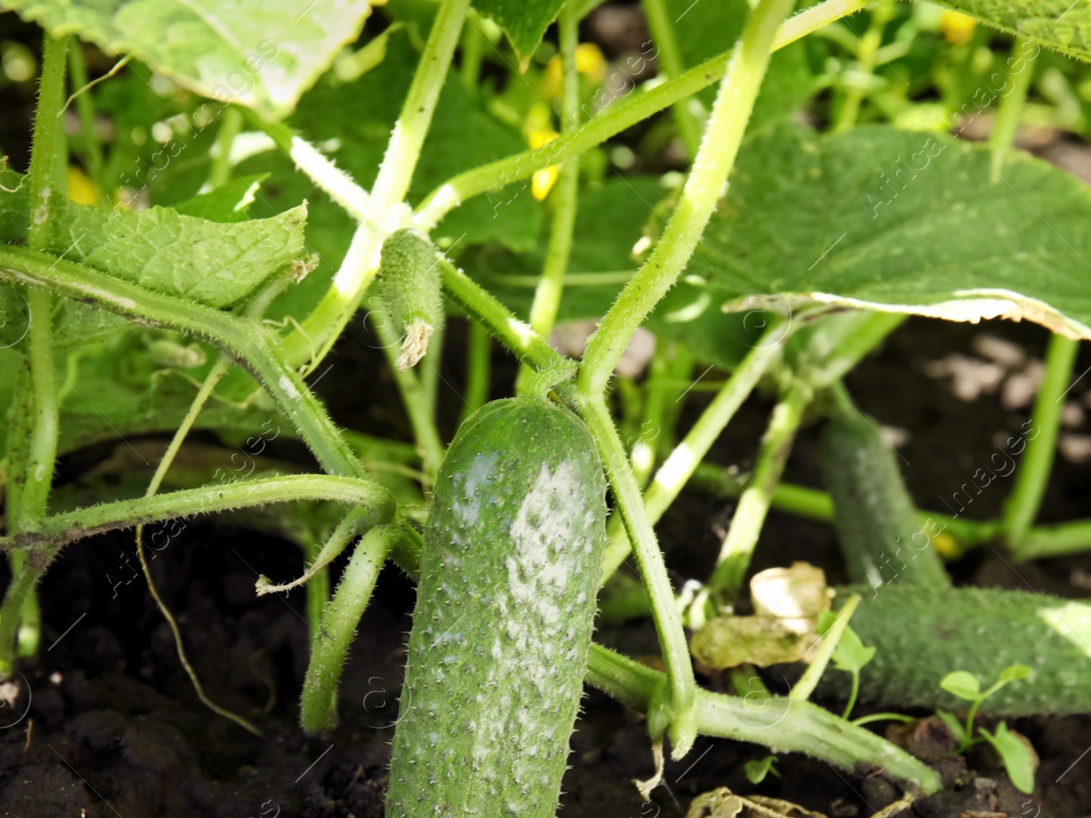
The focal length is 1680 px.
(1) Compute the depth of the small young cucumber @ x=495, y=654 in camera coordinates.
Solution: 31.7 centimetres
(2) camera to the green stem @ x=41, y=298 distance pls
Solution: 33.8 centimetres
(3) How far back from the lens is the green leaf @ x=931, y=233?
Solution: 42.9 centimetres
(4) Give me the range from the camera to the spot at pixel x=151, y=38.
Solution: 27.2 centimetres
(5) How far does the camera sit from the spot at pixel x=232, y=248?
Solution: 33.7 centimetres
